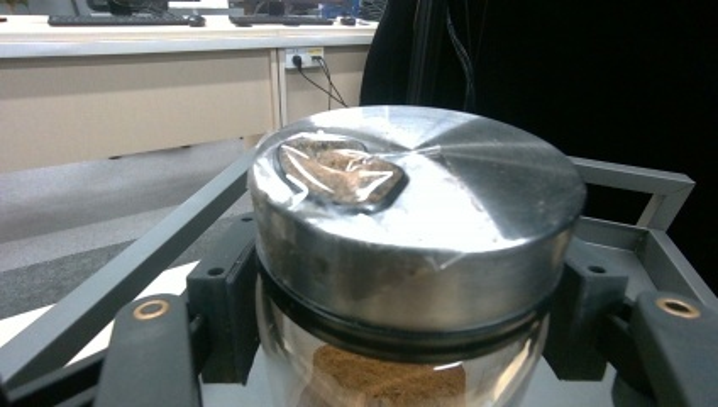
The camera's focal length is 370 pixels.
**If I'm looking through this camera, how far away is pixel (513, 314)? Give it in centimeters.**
Estimated at 6 cm.

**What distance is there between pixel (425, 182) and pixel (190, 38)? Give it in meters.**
About 1.85 m.

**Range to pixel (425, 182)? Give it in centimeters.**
The camera is 7 cm from pixel (425, 182).

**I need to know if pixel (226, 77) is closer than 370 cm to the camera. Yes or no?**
yes

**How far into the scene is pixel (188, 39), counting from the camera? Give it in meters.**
Around 1.58 m.

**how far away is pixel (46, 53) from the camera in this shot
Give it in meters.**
Roughly 1.33 m.

